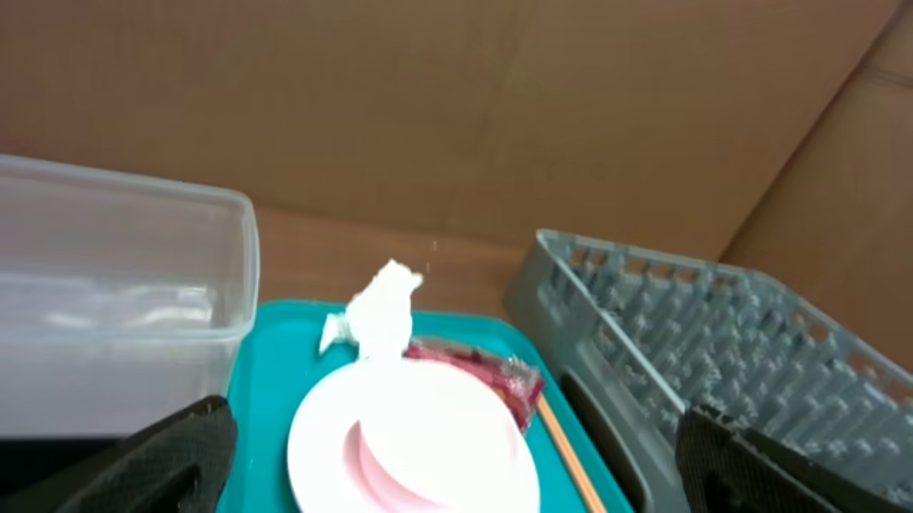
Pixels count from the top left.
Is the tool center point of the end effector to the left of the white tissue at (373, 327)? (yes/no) No.
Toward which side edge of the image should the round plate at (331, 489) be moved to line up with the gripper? right
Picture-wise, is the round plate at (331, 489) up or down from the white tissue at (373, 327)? down
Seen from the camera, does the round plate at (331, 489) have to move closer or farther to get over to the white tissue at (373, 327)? farther
